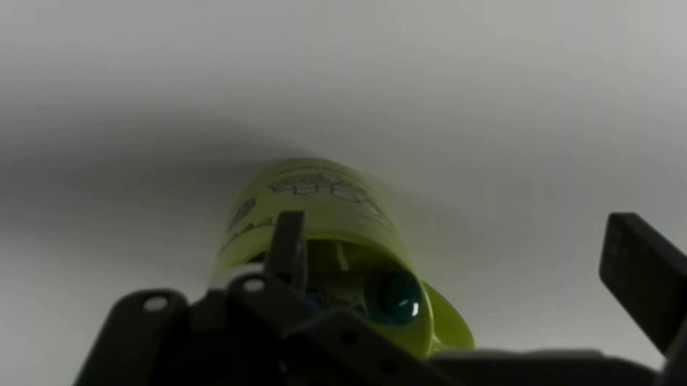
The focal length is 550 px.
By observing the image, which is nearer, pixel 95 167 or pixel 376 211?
pixel 376 211

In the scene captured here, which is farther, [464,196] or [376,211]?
[464,196]

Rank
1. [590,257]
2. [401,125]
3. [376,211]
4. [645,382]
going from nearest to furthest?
[645,382]
[376,211]
[401,125]
[590,257]

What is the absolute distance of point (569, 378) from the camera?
0.092 meters

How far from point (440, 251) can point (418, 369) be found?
22.2cm

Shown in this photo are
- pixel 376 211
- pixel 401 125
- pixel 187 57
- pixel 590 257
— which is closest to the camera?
pixel 376 211

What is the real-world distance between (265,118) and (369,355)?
196 millimetres

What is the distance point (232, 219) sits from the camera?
0.816 feet

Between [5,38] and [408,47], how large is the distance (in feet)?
0.597

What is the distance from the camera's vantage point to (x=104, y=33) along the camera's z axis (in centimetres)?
24.9

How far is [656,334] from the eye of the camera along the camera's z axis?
0.437 feet

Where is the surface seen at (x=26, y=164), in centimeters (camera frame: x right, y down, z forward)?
(-15.1, -1.4, 26.7)

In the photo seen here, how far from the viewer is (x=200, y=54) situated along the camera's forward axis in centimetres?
25.6

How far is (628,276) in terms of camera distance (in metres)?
0.145

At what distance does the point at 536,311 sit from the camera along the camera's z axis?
12.72 inches

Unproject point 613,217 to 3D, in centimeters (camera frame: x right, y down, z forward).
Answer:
(7.6, 0.7, 15.5)

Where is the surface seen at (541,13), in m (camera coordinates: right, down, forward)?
(0.096, -0.088, 0.264)

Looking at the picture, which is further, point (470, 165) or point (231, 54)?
point (470, 165)

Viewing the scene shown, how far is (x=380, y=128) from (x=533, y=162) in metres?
0.085

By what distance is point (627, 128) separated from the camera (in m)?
0.289

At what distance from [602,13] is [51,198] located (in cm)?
28.5

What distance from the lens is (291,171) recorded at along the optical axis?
0.847 feet
